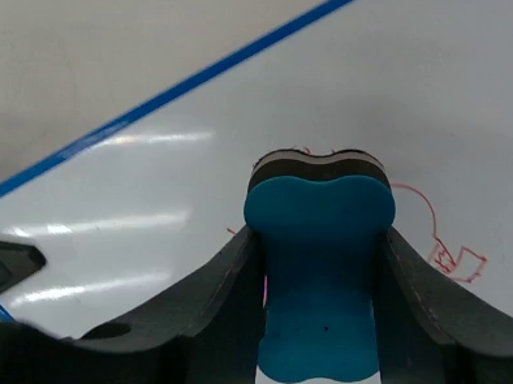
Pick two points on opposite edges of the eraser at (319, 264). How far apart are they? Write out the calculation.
True span ≈ 6.6 cm
Endpoints: (319, 156), (319, 378)
Span in pixels = 378 − 156 = 222 px
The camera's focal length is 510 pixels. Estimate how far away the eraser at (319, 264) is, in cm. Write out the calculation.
Depth = focal length × true span ÷ span in pixels = 510 × 6.6 ÷ 222 = 15.2 cm
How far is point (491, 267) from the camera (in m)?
0.280
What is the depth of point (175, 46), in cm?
41.1
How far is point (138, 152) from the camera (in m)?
0.233
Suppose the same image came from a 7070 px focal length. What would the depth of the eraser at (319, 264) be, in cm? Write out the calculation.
Depth = focal length × true span ÷ span in pixels = 7070 × 6.6 ÷ 222 = 210.2 cm
